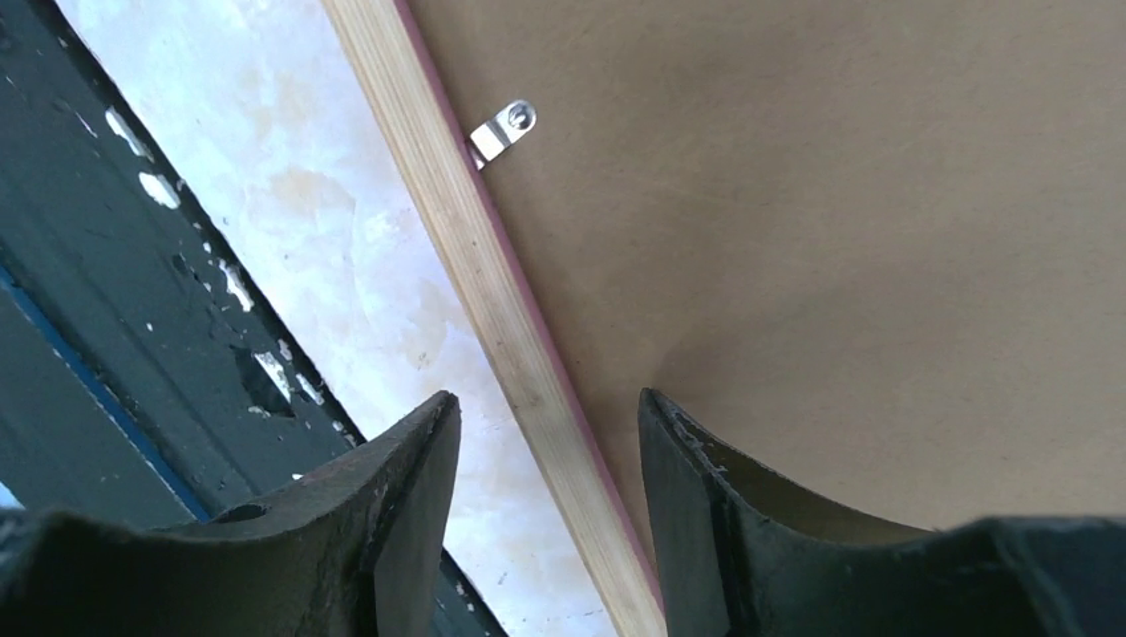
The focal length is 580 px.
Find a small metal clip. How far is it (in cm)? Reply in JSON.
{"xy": [510, 125], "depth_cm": 13.5}
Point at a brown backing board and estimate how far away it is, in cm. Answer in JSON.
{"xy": [807, 189], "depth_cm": 13.7}
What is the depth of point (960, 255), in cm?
13.8
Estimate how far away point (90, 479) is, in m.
0.19
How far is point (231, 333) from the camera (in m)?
0.17
